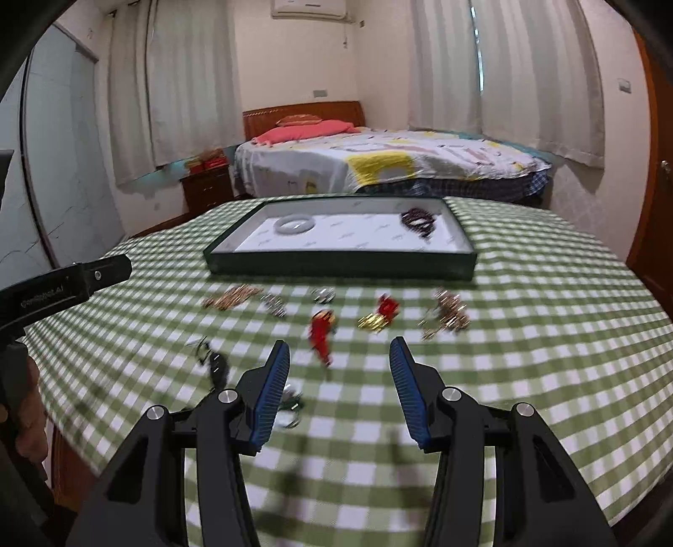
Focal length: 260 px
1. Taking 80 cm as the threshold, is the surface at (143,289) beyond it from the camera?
No
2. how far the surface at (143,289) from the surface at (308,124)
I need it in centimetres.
225.2 cm
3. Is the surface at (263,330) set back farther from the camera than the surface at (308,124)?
No
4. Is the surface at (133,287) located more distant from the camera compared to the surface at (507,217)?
No
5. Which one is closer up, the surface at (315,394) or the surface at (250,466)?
The surface at (250,466)
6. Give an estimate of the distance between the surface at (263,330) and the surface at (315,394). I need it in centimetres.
8.5 cm
